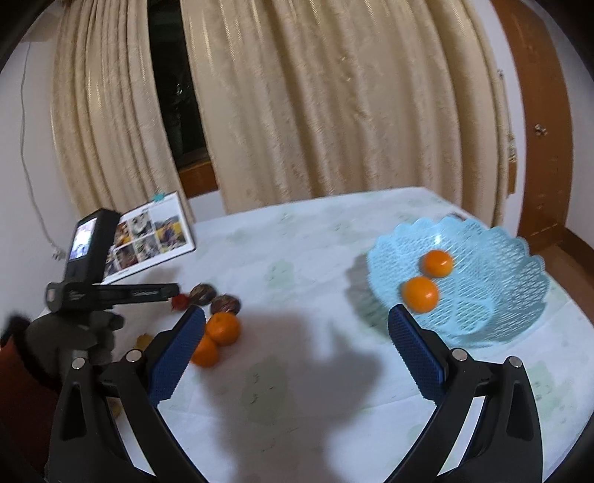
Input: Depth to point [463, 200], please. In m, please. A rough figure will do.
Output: I'd estimate 0.75m.
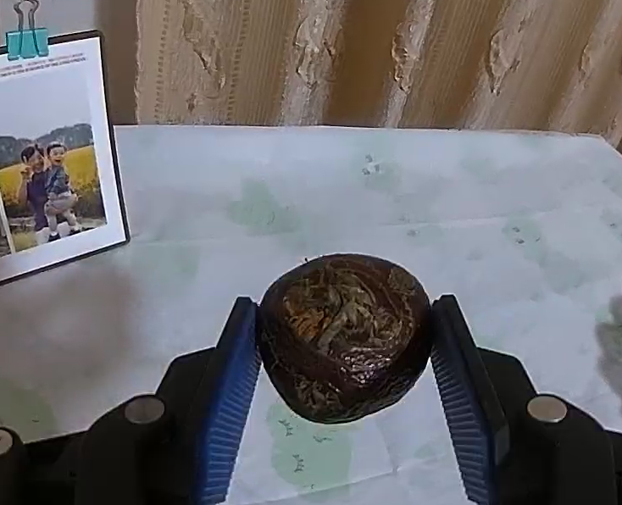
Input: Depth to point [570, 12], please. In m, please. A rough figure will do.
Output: I'd estimate 0.73m.
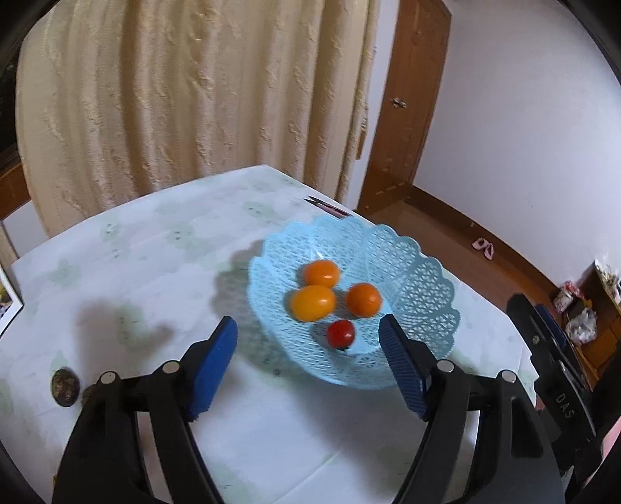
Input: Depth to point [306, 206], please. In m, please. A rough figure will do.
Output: I'd estimate 0.42m.
